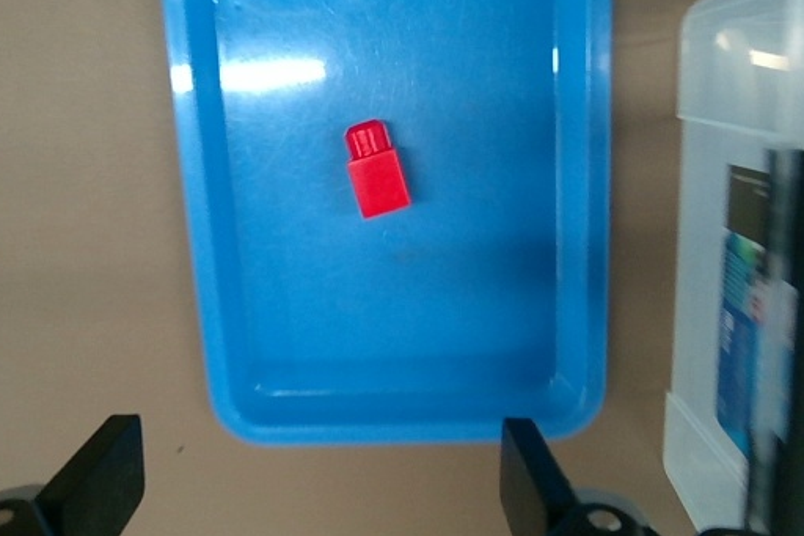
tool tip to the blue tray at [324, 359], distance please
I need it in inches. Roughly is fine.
11 in

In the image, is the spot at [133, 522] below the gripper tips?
yes

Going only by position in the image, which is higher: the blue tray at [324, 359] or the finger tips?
the blue tray at [324, 359]

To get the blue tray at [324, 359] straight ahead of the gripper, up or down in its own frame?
down

